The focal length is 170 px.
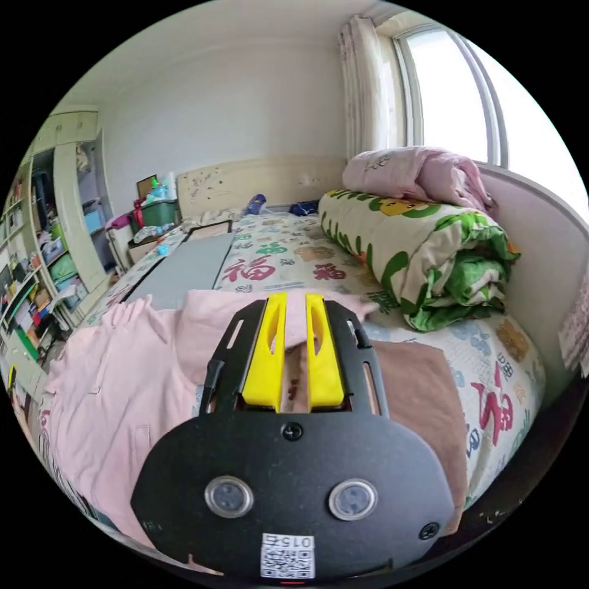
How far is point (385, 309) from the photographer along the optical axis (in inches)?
21.43

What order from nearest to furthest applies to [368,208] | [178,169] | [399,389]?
1. [399,389]
2. [368,208]
3. [178,169]

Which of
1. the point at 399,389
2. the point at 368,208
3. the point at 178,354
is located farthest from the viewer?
the point at 368,208

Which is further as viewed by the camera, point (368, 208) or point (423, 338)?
point (368, 208)

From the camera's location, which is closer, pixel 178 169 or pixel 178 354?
pixel 178 354

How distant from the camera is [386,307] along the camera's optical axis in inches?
21.75

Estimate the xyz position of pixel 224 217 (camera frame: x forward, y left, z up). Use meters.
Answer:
(1.828, 0.802, 0.954)

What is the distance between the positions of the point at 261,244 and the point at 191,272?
0.476 metres

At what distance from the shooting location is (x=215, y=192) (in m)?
1.957

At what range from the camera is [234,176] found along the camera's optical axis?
190.4cm

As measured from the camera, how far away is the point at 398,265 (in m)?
0.449

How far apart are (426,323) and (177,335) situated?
0.762 meters

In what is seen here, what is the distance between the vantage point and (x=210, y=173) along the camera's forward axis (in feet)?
6.028

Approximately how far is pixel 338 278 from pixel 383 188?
486 mm

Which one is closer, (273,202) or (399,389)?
(399,389)

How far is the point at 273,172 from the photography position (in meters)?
1.949

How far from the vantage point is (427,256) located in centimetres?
36.7

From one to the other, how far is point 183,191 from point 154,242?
88.8cm

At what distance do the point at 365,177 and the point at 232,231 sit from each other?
118.3 centimetres

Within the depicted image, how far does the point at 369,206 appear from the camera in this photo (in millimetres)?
649

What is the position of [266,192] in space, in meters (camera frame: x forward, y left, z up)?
(2.061, 0.350, 1.411)

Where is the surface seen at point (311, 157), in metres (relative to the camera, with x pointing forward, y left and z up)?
(1.894, -0.255, 1.916)

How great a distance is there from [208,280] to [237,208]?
1.704m
